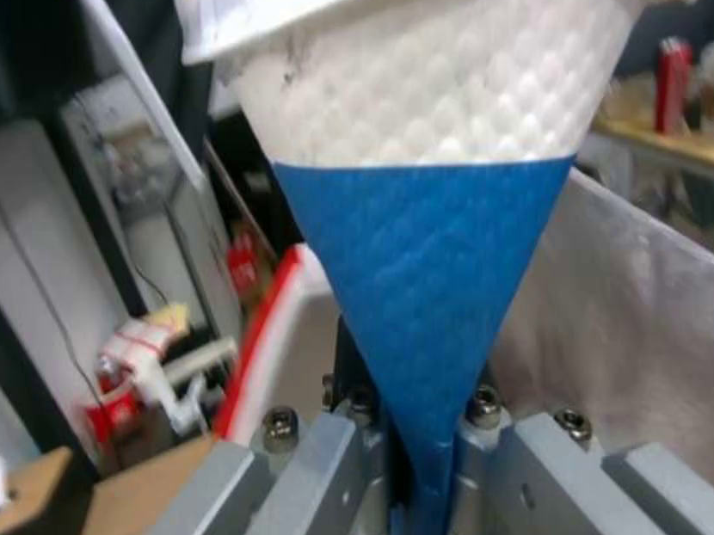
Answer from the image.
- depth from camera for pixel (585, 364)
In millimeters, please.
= 322
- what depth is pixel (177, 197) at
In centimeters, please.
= 170.3
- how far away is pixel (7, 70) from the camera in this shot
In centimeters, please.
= 70.9
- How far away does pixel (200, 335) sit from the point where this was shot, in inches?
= 48.2
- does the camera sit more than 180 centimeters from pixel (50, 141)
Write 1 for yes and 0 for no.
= 0
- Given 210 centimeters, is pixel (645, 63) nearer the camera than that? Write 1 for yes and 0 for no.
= 1
